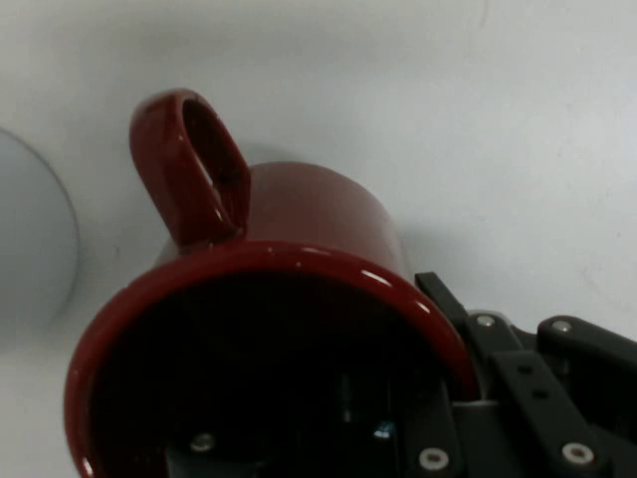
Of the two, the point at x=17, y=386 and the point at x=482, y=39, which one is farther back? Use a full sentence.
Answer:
Between the point at x=17, y=386 and the point at x=482, y=39, the greater distance from the camera belongs to the point at x=17, y=386.
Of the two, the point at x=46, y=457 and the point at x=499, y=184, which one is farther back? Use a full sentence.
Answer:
Between the point at x=46, y=457 and the point at x=499, y=184, the greater distance from the camera belongs to the point at x=46, y=457.
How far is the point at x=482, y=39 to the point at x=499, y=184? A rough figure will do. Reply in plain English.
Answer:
Straight-line distance, the point at x=482, y=39 to the point at x=499, y=184: 2 in.
